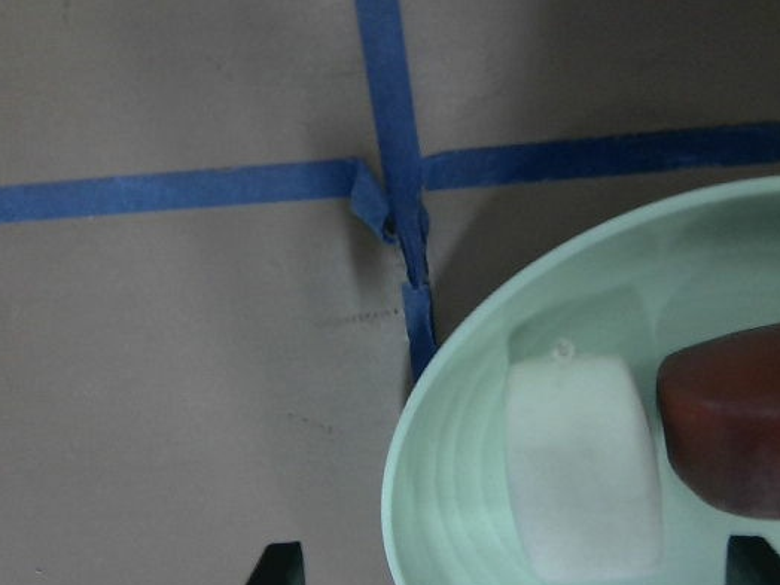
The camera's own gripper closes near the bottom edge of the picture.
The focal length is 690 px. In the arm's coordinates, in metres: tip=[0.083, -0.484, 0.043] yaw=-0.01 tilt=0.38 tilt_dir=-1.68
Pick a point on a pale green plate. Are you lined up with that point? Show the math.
Pale green plate: pixel (701, 264)
Where the gripper would land: (508, 514)
Gap right in the picture ~ 0.047 m
Gap up in the picture ~ 0.054 m
Picture right, in the arm's axes = (cos(yaw), sin(yaw)) = (cos(-0.01), sin(-0.01)) = (1.000, -0.010)
Picture up, in the arm's axes = (-sin(yaw), cos(yaw)) = (0.010, 1.000)
Move = gap right * picture right + gap up * picture up = 0.047 * (1.000, -0.010) + 0.054 * (0.010, 1.000) = (0.048, 0.054) m
Target = tip + move = (0.083, -0.484) + (0.048, 0.054) = (0.131, -0.430) m
Distance to move = sqrt(0.048**2 + 0.054**2) = 0.072 m
Lined up (within 0.02 m)? 0.072 >= 0.02, so no
